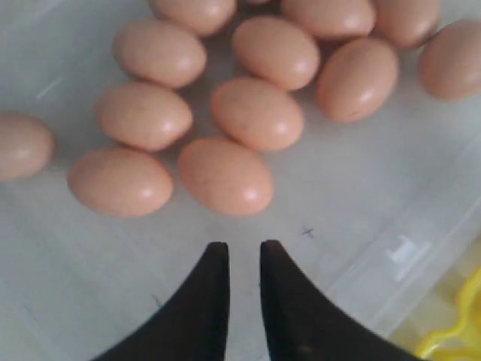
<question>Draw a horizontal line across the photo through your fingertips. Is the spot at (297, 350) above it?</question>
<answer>no</answer>
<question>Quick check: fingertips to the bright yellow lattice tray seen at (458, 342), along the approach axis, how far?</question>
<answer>~0.069m</answer>
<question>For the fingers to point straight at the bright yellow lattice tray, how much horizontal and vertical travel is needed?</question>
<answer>0.129m right, then 0.102m down</answer>
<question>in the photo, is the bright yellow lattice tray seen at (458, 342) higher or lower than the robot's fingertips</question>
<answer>lower</answer>
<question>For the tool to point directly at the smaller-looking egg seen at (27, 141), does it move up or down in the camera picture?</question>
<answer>up</answer>
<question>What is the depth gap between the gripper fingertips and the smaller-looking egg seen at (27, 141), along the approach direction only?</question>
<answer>~0.103m</answer>
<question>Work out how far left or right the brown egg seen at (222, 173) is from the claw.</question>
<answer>0.010m left</answer>
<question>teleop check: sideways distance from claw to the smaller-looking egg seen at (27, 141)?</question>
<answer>0.120m left</answer>
